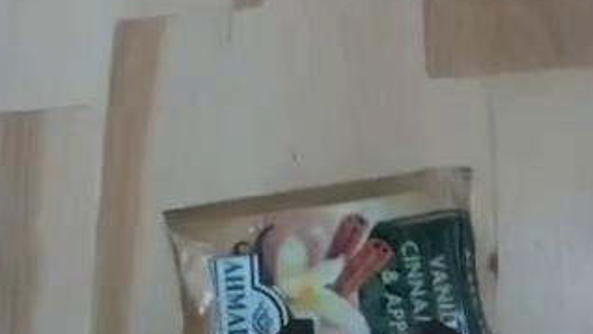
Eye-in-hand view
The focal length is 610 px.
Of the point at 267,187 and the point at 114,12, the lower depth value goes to the point at 267,187.
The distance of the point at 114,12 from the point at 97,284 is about 8.0 cm.
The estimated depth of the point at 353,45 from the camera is 16.6 cm.
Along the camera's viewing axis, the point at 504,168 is 14.8 cm out.
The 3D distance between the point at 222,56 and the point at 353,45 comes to 3.6 cm.
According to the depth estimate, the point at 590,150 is 14.6 cm from the camera.
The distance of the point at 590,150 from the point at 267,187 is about 8.0 cm.
